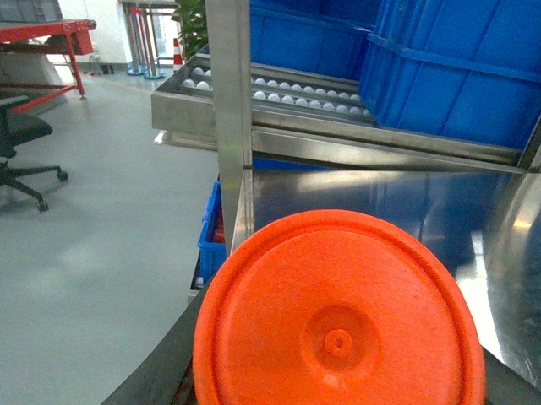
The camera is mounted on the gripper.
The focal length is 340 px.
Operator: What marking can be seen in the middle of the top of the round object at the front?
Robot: It has a circular recess with a small round knob-like bump at its center.
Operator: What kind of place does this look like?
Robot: A workshop or warehouse-like indoor space
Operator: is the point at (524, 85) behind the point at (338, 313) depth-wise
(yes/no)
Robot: Yes.
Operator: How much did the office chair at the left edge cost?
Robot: The photo doesn't show what the chair cost, so I can't tell.
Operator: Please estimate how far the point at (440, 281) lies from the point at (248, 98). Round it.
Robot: Roughly 23 in.
